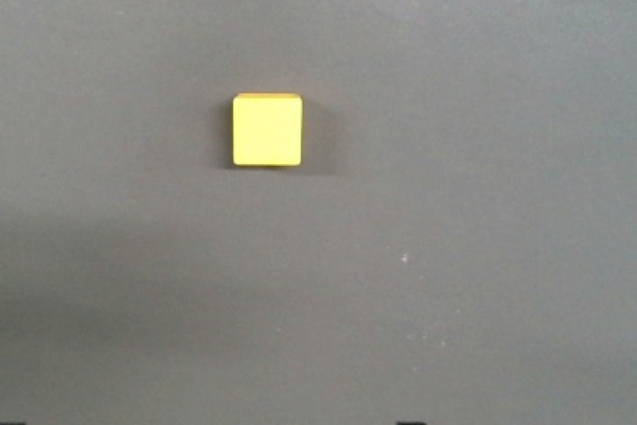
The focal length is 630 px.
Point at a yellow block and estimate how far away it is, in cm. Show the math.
Location: (266, 118)
Edge pixels: (267, 94), (267, 165)
Span in the image = 165 - 94 = 71 px
Actual span ~ 5.2 cm
Distance = focal length * actual span / span in the image = 630 * 5.2 / 71 = 46.1 cm
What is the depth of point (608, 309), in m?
0.538
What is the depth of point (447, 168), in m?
0.514
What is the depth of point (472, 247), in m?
0.530
